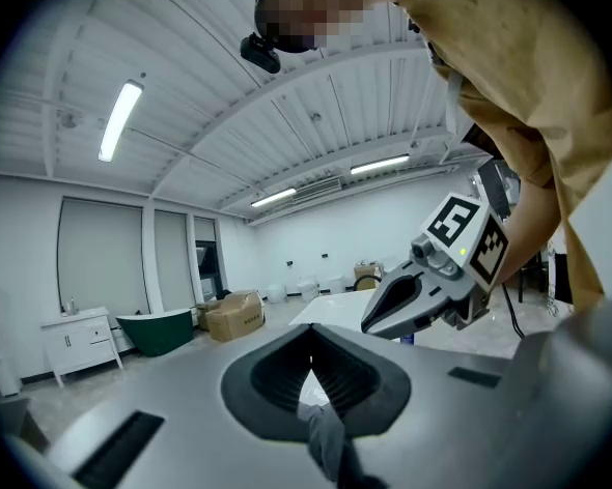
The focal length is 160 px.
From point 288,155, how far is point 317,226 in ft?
7.369

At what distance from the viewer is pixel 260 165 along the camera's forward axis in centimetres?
271.4

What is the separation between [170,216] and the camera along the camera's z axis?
2761 mm

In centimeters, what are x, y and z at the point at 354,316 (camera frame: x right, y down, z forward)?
(37.6, 56.3, 112.4)

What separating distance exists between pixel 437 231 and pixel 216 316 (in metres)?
2.687

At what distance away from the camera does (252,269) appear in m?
4.704

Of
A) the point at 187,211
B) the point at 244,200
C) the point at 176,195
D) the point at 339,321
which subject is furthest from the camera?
the point at 244,200

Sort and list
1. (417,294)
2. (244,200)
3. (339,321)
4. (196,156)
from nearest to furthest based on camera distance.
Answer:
1. (417,294)
2. (339,321)
3. (196,156)
4. (244,200)

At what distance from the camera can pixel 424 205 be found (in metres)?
3.489

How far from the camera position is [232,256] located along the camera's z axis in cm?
410.5

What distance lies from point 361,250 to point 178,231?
4457mm

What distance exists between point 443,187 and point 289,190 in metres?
4.062

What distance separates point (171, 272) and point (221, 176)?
7.172 ft

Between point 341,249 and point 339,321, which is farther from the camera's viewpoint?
point 341,249

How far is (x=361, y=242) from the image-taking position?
13.329 ft

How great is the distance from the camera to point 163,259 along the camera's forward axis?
2.483 metres

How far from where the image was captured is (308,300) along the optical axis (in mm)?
3855

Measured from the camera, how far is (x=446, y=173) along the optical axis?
3.240 m

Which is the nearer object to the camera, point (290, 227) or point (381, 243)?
point (381, 243)

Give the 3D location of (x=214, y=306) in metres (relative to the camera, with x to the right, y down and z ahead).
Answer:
(-1.681, 1.121, 2.511)

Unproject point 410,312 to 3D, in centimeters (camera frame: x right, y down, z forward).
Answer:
(11.3, 7.3, 14.2)

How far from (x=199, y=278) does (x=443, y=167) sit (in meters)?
6.484

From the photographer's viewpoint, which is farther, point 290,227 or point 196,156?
point 290,227
